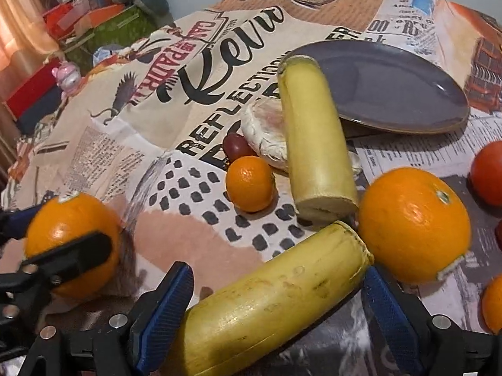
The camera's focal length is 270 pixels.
### Measuring sideways from the grey plate at (x=381, y=86), which edge of the frame, left or right, could a ruler reach only in the longest distance?
Left.

### Dragging the mouse pointer from the small orange at (x=249, y=174) to the red tomato at (x=499, y=168) in this image, which way would it move, left or right?
Right.

### Hit the red tomato at (x=499, y=168) sideways toward the nearest side edge of the frame. Which way is that, right or left?
Right.

### To reach the grey plate at (x=381, y=86) from the image centre, should the gripper move towards or away from the image's right edge?
Towards.

